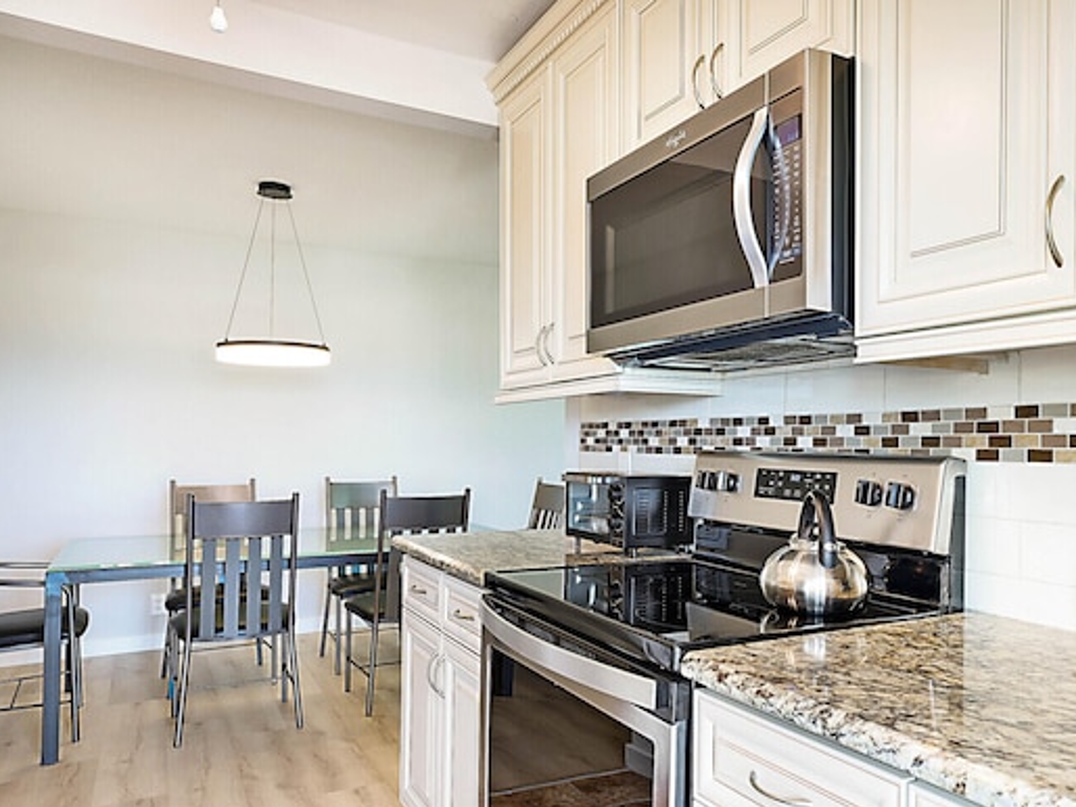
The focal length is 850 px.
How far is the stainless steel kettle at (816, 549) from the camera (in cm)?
140.5
